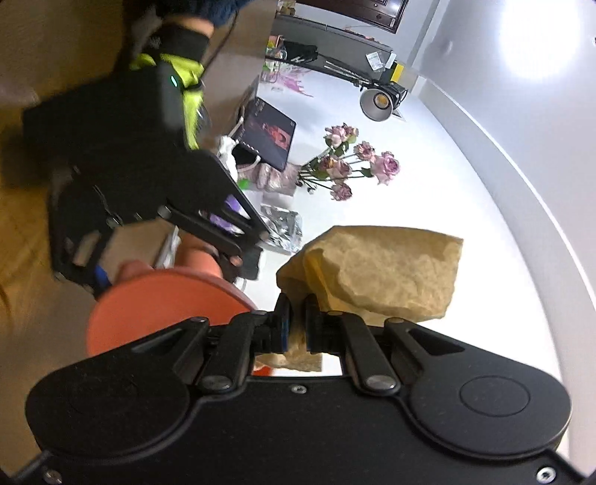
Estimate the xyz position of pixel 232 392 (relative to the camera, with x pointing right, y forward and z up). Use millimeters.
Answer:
(-15, 54, -31)

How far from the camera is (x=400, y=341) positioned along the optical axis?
7.8cm

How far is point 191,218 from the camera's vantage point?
0.497 ft

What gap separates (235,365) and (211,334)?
2.8 centimetres

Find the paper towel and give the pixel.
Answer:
[384, 269]

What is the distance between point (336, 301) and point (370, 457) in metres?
0.083

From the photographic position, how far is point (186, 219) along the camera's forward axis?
0.492ft

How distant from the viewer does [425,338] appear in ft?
0.267

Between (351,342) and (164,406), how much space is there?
0.055 m

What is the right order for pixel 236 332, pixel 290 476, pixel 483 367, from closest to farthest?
pixel 290 476 < pixel 483 367 < pixel 236 332

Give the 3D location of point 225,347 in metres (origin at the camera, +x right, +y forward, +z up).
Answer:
(-0.021, 0.074, -0.028)

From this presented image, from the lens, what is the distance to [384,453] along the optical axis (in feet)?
0.124

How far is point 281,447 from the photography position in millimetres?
39

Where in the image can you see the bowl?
(160,302)

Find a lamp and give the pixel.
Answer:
(376, 101)

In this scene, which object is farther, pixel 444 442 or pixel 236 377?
pixel 236 377

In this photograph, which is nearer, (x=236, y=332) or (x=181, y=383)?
(x=181, y=383)

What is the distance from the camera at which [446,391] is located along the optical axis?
0.050 metres

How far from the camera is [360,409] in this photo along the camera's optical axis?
1.94 inches

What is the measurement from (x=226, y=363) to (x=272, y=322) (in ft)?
0.137
